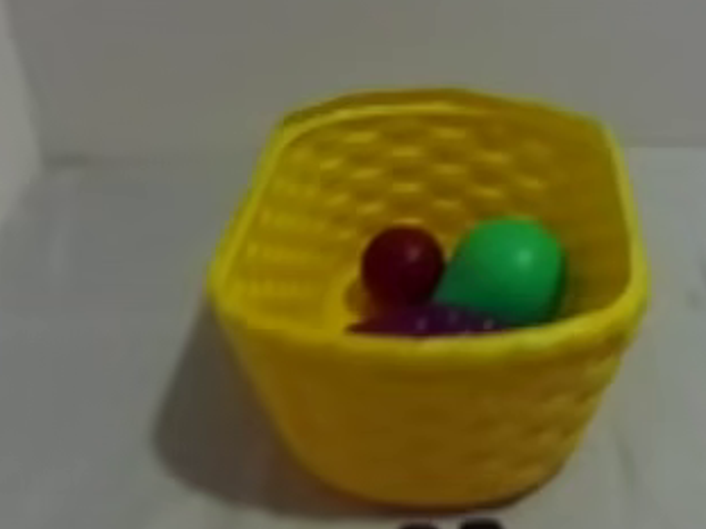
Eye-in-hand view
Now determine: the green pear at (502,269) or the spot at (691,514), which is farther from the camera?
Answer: The green pear at (502,269)
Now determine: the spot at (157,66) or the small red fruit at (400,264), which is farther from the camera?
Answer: The spot at (157,66)
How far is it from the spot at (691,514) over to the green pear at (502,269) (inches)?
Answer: About 6.0 in
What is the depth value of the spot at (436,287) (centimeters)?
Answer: About 46.9 cm
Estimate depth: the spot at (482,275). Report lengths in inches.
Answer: About 17.4 in
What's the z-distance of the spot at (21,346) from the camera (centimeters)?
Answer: About 52.6 cm
